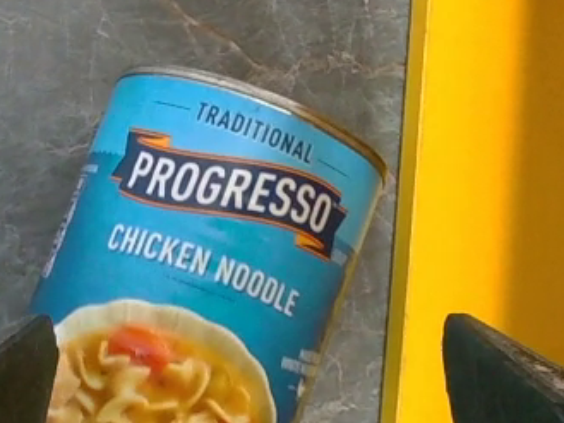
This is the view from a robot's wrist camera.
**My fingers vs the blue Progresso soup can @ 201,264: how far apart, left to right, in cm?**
left: 1.0 cm

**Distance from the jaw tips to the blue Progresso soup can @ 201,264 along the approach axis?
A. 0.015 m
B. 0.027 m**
A. 0.015 m

